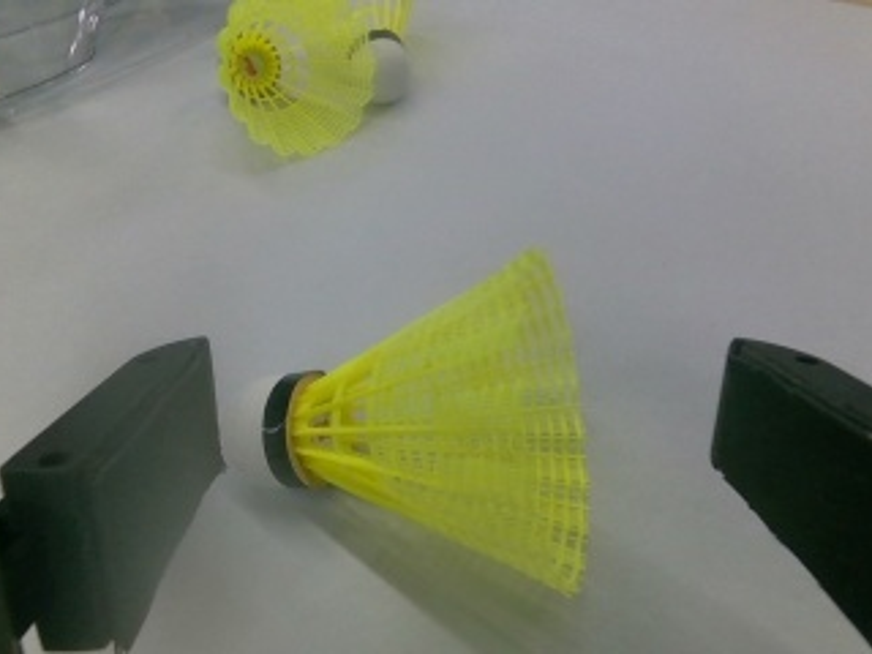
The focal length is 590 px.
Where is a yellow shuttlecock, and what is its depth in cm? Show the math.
Pixel: (298, 69)
Opposite edges: (219, 77), (371, 77)
Apparent size = 371 - 219 = 152 px
True size: about 6.2 cm
Distance = focal length * true size / apparent size = 590 * 6.2 / 152 = 24.1 cm
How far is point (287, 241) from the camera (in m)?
0.209
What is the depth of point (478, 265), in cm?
19.3
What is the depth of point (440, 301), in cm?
18.2
